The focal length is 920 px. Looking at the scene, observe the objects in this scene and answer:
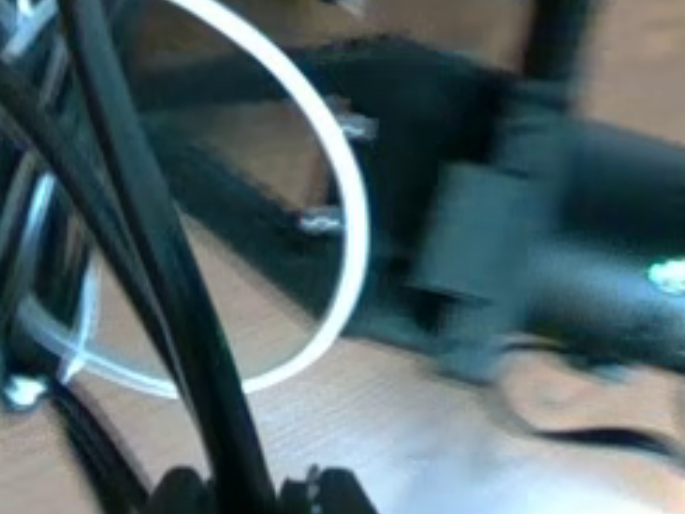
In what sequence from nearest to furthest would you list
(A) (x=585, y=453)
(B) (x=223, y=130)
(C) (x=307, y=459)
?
(B) (x=223, y=130) < (C) (x=307, y=459) < (A) (x=585, y=453)

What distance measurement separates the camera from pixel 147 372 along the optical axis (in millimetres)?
255

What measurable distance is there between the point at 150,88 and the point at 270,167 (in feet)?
0.334

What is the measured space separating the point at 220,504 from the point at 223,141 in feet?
0.679

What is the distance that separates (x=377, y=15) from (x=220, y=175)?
0.163 m

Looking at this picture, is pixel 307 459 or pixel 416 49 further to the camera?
pixel 307 459

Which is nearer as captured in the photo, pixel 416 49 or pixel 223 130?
pixel 416 49

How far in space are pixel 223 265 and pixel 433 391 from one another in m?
0.176

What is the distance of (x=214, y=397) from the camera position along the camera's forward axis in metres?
0.089

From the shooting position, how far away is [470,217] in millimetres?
188

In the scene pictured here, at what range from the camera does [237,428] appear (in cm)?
8.9

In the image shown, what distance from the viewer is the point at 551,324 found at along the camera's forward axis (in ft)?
0.707

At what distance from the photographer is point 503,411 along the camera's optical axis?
0.519m

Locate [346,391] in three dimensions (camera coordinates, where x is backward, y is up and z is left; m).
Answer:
(-0.375, -0.054, -0.001)

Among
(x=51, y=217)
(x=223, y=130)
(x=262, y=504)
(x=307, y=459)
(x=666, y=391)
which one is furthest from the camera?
(x=666, y=391)

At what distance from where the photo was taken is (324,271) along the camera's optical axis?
0.654ft

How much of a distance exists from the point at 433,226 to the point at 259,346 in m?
0.141

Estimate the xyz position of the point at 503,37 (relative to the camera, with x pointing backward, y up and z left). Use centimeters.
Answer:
(-44.2, 10.6, -7.7)

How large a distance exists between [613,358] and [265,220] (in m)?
0.091

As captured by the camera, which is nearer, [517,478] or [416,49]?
[416,49]

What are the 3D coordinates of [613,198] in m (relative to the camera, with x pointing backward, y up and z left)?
(-0.207, 0.013, -0.059)

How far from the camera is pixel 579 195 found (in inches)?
8.11

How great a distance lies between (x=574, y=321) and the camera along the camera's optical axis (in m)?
0.215
